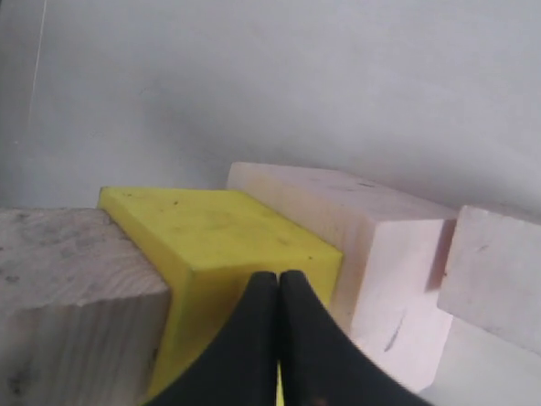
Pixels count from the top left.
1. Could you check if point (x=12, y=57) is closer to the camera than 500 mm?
no
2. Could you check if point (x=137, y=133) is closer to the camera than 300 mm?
no
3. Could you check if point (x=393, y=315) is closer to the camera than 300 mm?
yes
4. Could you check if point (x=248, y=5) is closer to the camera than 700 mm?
yes
